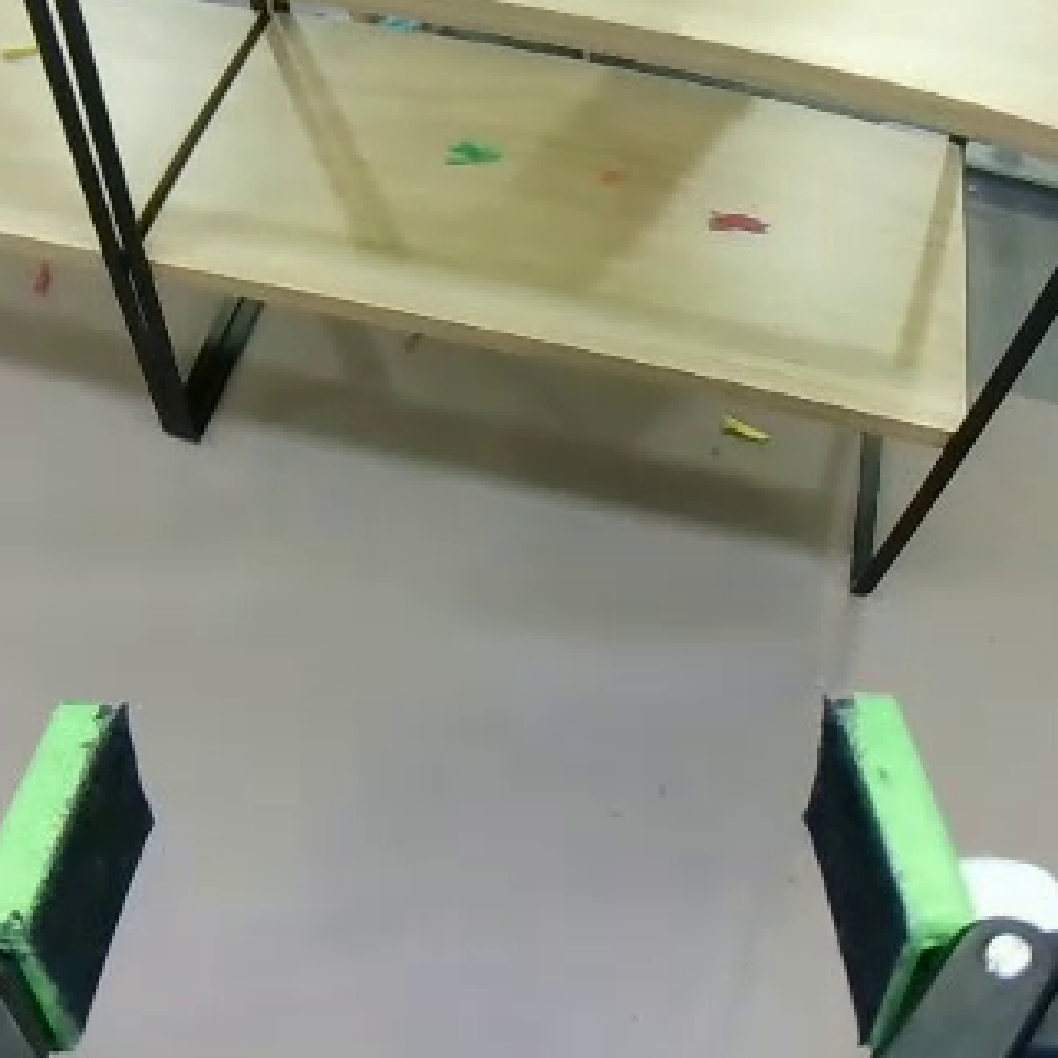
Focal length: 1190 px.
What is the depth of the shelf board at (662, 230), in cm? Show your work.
Actual size ≈ 39.2 cm
Opposite edges: (209, 133), (963, 295)
Apparent size = √((963 - 209)² + (295 - 133)²) = 771 px
Depth = focal length × actual size / apparent size = 1190 × 39.2 / 771 = 60.5 cm
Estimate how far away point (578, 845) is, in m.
0.56
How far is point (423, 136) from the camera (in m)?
0.60
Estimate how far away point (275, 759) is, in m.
0.59
